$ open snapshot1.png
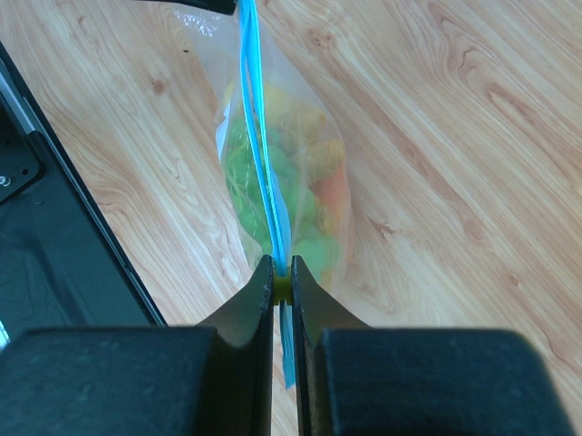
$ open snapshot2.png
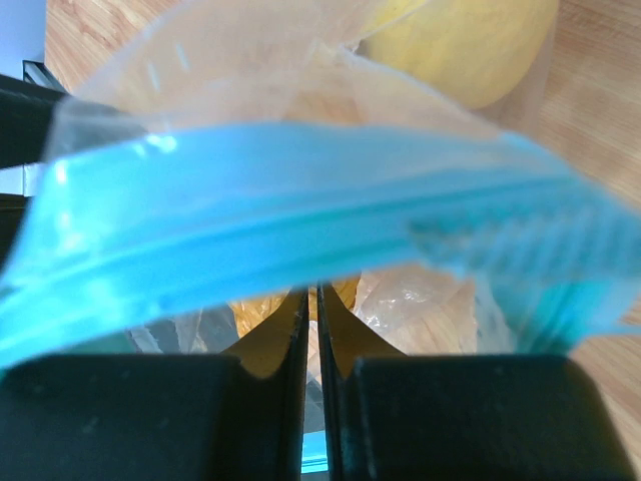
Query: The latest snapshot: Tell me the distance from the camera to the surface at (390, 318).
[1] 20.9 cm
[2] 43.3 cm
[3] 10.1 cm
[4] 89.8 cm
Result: 1
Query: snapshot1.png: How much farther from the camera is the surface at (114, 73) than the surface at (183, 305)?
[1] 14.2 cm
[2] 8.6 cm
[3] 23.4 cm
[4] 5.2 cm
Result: 4
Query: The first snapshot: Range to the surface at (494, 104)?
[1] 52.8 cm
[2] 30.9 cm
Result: 2
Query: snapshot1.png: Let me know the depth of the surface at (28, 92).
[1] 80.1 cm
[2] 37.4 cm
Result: 2
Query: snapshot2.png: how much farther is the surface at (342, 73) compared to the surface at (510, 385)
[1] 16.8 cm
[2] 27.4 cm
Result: 1
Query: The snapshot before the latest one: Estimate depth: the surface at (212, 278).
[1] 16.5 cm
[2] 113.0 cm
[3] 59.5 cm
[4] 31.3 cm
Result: 4
